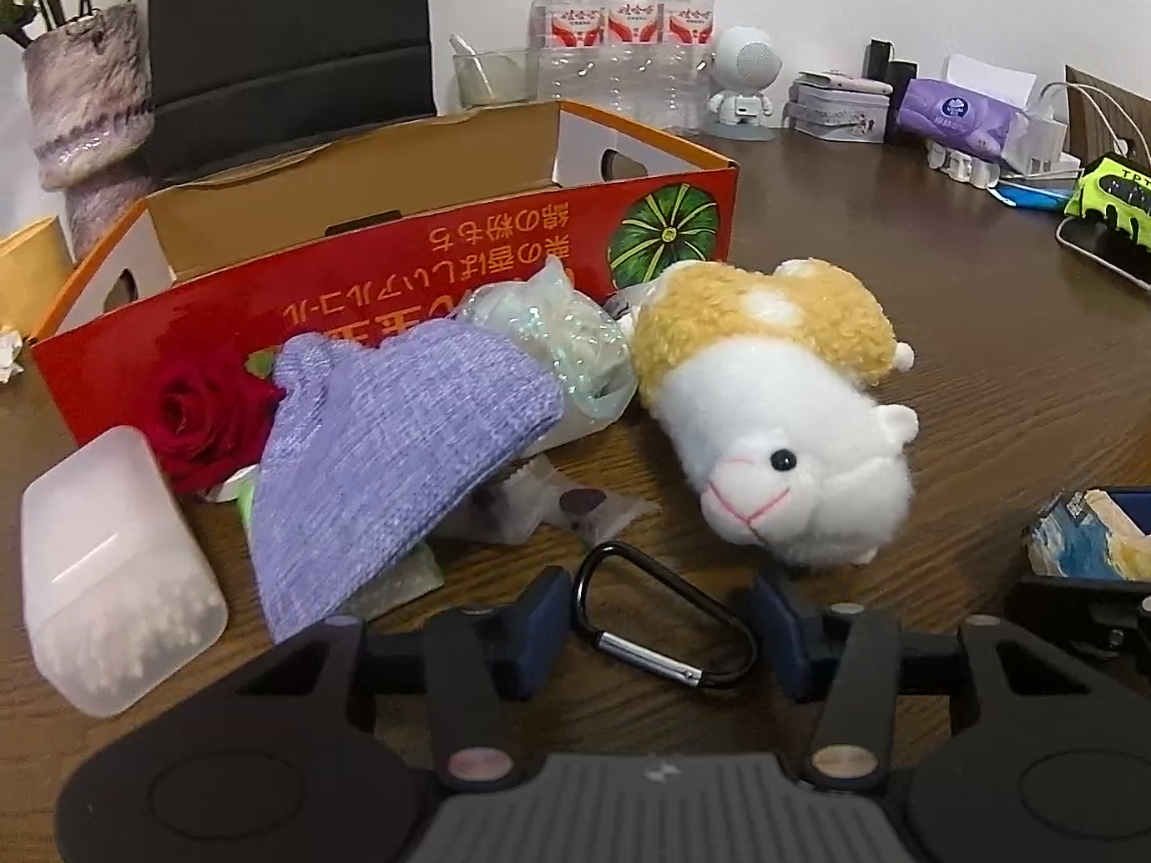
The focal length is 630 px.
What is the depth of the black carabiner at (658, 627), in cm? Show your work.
Physical span ≈ 2.6 cm
Edges: (634, 664), (689, 582)
Span in pixels = sqrt((689 - 634)^2 + (664 - 582)^2) = 99 px
Depth = focal length * physical span / span in pixels = 630 * 2.6 / 99 = 16.5 cm
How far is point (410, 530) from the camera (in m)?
0.127
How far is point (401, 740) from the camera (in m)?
0.131
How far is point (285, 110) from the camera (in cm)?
40.0
